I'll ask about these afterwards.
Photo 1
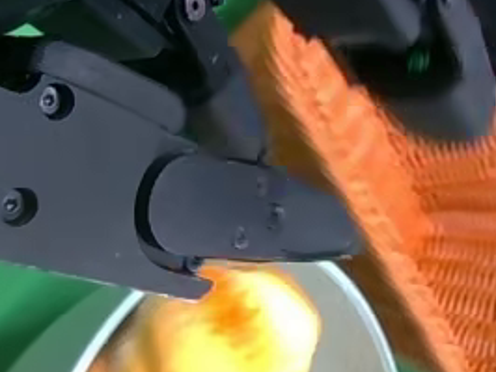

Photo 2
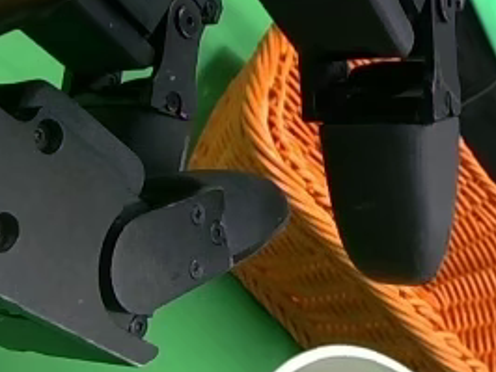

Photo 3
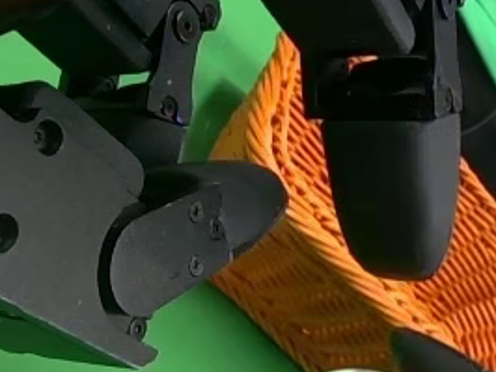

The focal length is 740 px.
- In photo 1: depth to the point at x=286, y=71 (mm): 343
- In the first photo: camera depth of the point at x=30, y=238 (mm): 91
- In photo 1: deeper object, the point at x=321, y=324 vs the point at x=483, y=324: point at x=483, y=324
